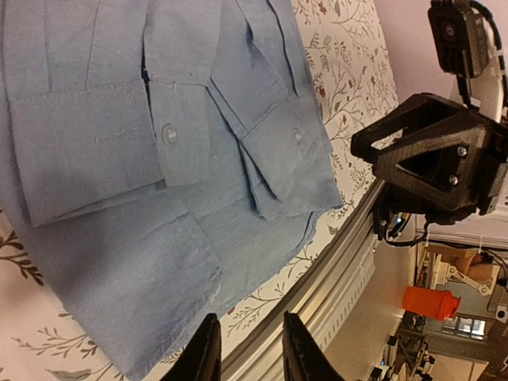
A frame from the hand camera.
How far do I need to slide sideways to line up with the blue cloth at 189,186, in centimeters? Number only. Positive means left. +3.7
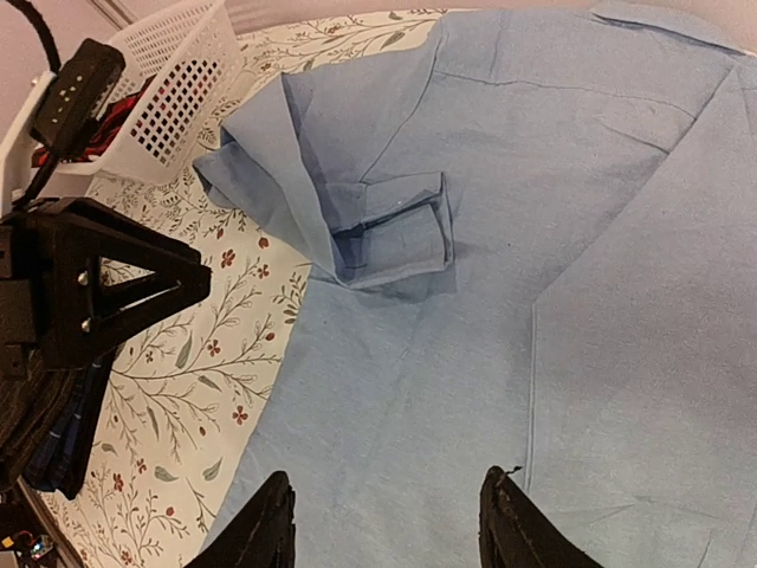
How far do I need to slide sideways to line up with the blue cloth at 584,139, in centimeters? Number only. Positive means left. -14.6
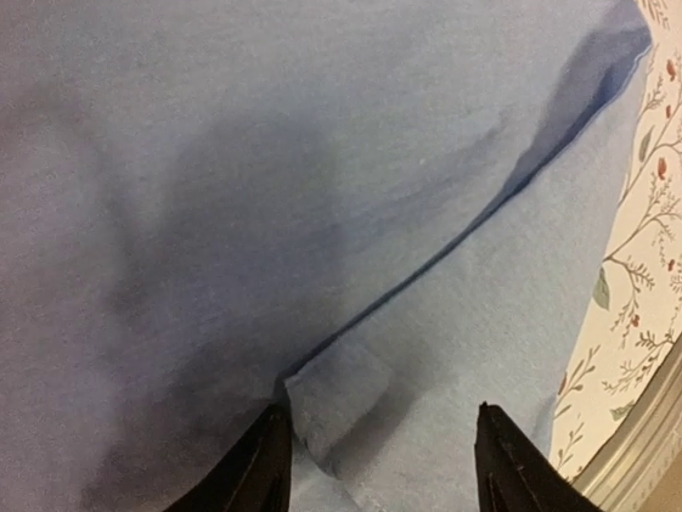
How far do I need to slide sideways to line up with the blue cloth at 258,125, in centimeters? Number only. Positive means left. +2.9
